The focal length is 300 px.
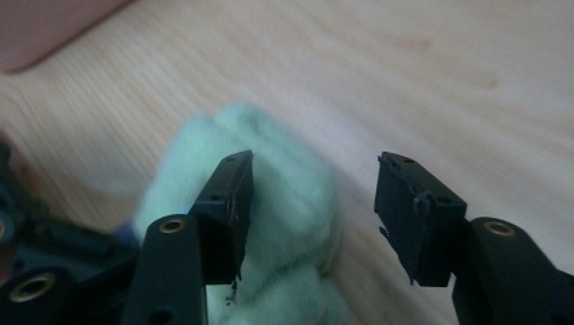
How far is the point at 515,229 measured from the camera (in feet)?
0.218

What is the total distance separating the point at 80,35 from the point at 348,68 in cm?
20.6

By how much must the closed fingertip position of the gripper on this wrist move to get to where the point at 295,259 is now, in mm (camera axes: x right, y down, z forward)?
(-6, 23, -23)

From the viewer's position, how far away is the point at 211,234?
0.069 metres

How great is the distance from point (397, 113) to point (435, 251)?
0.098 meters

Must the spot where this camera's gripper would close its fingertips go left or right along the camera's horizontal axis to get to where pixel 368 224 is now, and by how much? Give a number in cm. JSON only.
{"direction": "right", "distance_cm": 2.9}

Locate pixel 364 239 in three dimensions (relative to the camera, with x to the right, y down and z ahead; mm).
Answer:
(35, 34, 131)

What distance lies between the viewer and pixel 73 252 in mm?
78

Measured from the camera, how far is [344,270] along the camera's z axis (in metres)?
0.127

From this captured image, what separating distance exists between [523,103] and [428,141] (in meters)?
0.052

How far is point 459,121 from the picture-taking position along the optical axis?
148 millimetres

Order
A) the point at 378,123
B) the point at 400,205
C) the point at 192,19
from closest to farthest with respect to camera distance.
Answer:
the point at 400,205
the point at 378,123
the point at 192,19

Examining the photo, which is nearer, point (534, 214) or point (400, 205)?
point (400, 205)

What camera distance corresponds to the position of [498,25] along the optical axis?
17.0 cm

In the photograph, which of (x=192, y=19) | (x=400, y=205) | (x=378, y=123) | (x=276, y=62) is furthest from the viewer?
(x=192, y=19)

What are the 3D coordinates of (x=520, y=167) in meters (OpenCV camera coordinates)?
(0.107, 0.002, 0.134)

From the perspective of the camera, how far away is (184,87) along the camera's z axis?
0.609 ft

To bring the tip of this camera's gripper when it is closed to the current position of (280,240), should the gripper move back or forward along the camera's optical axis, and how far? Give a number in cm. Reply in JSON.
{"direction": "back", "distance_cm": 2.4}

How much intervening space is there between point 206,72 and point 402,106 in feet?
0.397

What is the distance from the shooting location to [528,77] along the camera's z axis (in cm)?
15.2

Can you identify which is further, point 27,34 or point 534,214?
point 27,34

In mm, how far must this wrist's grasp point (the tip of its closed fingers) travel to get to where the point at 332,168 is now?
38

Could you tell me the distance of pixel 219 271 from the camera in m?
0.070

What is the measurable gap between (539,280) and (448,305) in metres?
0.074

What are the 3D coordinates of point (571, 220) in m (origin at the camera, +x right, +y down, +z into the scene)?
(0.119, 0.024, 0.122)

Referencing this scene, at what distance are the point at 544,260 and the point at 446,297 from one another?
70 mm

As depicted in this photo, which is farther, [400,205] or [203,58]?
[203,58]
